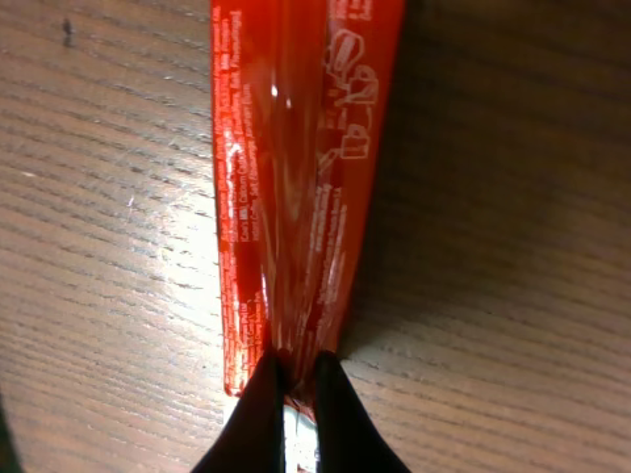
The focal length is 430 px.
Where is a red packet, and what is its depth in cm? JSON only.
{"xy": [301, 50], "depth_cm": 6.4}
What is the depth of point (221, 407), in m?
0.112
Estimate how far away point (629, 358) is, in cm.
9.1
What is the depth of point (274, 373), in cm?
8.2
